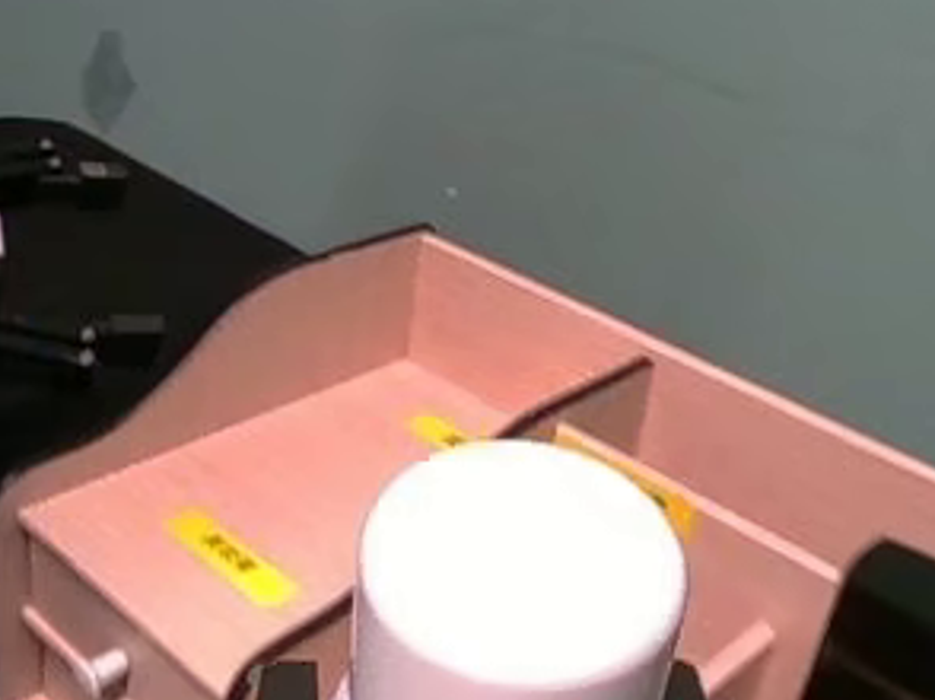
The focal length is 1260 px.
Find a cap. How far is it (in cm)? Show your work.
Pixel: (516, 612)
Endpoints: (355, 612), (674, 652)
Span in pixels = √((674 − 355)² + (652 − 612)²) = 321 px
Physical span ≈ 3.1 cm
Distance = focal length × physical span ÷ span in pixels = 1260 × 3.1 ÷ 321 = 12.2 cm
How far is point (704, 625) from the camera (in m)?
0.360
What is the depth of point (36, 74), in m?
0.978
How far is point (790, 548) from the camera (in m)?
0.336
